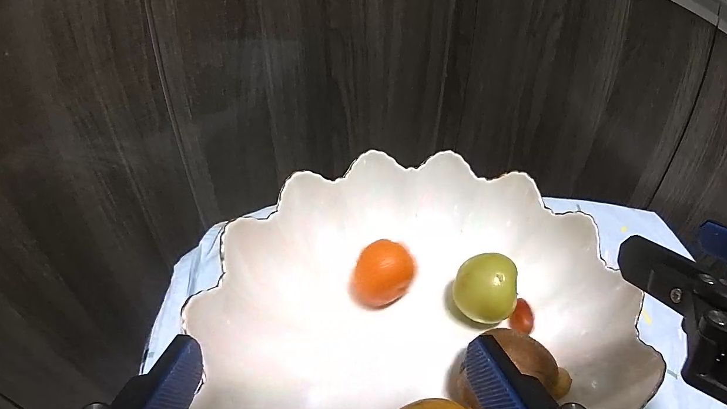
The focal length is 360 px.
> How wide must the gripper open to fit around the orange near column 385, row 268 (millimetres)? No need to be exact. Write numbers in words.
Thirty-eight millimetres
